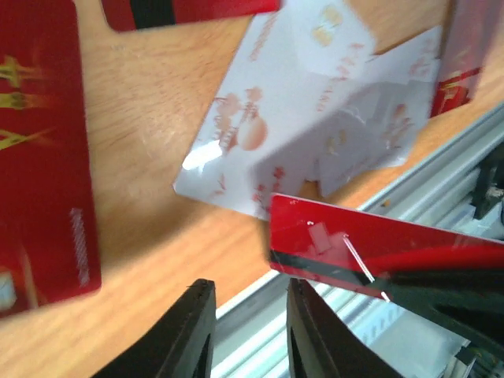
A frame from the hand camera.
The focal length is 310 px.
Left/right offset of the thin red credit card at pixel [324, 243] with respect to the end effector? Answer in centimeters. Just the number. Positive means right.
+2.9
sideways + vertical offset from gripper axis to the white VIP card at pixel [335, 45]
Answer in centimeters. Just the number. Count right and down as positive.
(+3.1, -7.0)
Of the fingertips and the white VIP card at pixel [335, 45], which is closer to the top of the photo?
the white VIP card at pixel [335, 45]
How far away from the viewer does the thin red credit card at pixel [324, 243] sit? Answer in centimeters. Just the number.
12.4
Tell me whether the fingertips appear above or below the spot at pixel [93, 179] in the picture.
below
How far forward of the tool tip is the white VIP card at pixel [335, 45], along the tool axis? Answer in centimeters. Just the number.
5.6
